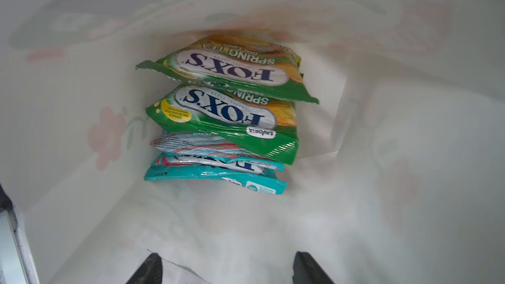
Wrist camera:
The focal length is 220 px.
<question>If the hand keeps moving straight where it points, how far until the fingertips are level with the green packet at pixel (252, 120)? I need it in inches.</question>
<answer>4.6 inches</answer>
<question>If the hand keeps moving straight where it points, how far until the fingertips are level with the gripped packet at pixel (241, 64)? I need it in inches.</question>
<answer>5.6 inches</answer>
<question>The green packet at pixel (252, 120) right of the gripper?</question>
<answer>yep</answer>
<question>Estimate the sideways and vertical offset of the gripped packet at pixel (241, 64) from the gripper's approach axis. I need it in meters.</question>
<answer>right: 0.016 meters, up: 0.056 meters</answer>
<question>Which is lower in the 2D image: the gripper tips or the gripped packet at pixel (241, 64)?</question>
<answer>the gripper tips</answer>
